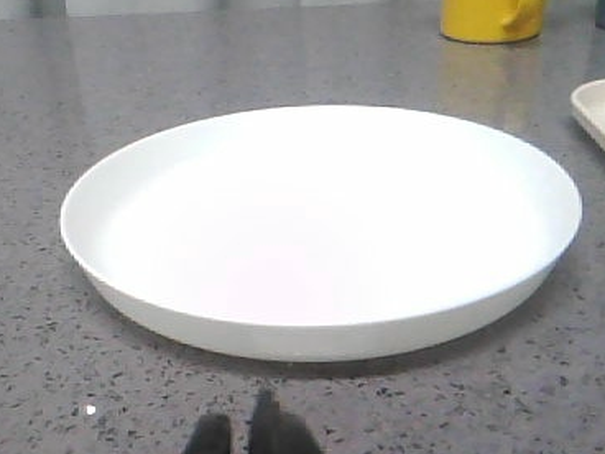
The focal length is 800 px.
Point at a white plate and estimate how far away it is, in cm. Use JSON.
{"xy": [324, 232], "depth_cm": 30.8}
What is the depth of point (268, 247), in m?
0.300
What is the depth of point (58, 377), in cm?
23.7
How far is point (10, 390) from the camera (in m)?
0.233
